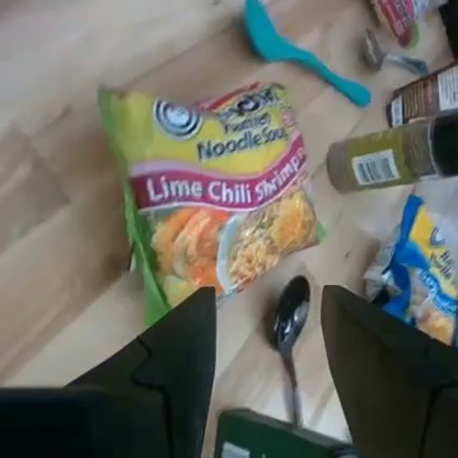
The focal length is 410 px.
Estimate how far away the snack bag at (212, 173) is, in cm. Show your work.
Actual span ≈ 9.4 cm
Opposite edges: (197, 104), (237, 290)
Apparent span = √((237 − 197)² + (290 − 104)²) = 190 px
Depth = focal length × actual span ÷ apparent span = 410 × 9.4 ÷ 190 = 20.3 cm
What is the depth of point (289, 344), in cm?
27.8
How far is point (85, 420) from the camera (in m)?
0.04
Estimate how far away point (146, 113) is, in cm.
18.0
